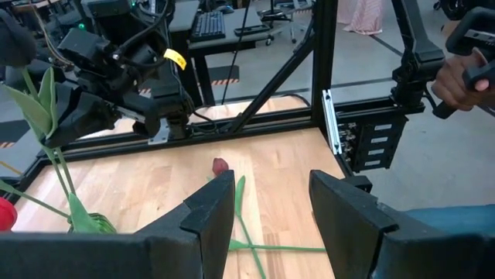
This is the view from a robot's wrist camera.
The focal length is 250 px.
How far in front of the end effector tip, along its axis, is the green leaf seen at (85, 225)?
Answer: 5.6 centimetres
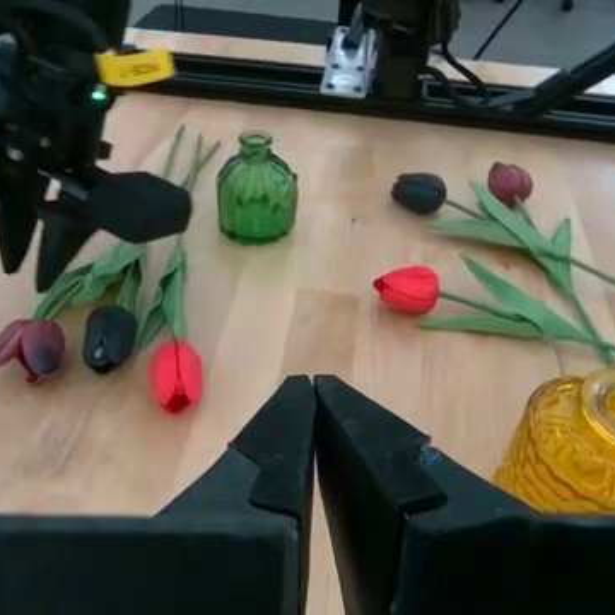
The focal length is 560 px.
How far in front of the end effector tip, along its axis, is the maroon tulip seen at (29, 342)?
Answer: 23.0 centimetres
